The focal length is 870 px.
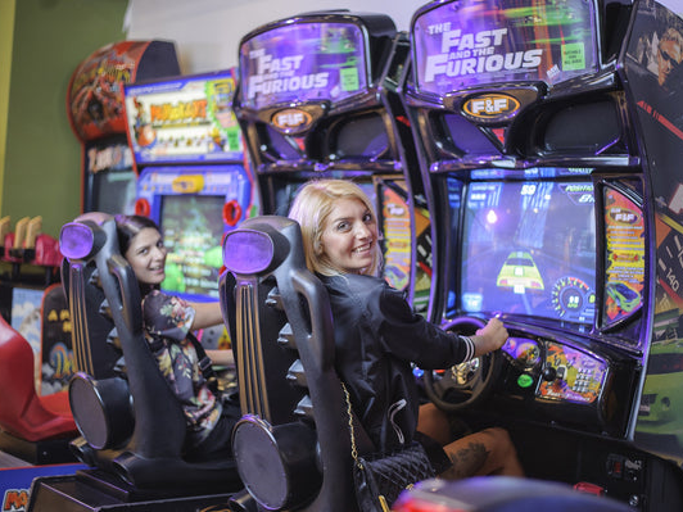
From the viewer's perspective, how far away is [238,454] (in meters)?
2.09

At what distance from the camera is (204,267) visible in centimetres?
406

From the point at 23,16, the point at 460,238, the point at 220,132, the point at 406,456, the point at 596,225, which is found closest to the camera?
the point at 406,456

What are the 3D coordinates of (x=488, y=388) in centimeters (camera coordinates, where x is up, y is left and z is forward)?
(-38, -42, 247)

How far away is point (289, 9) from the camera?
425 centimetres

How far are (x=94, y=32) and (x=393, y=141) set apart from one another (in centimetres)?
326

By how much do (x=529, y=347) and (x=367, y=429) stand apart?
663 mm

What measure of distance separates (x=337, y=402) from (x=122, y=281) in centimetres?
92

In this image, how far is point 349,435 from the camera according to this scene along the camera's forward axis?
6.31 feet

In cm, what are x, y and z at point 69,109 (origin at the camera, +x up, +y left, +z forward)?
(87, 162, 521)

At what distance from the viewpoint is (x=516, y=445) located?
2.68 meters

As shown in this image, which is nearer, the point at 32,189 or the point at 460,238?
the point at 460,238

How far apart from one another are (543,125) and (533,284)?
1.58 ft

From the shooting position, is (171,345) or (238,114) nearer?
(171,345)

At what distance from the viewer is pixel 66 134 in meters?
5.40

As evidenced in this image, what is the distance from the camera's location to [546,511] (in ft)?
2.41

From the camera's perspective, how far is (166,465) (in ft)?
8.35

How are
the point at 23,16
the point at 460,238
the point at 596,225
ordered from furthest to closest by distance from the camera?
the point at 23,16
the point at 460,238
the point at 596,225

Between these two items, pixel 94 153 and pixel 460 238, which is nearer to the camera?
pixel 460 238

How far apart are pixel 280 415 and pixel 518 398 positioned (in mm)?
755

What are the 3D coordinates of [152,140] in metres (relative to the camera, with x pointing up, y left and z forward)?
(0.57, 0.94, 4.33)

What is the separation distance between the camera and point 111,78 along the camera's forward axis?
467 centimetres

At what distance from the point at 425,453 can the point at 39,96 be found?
13.1 feet
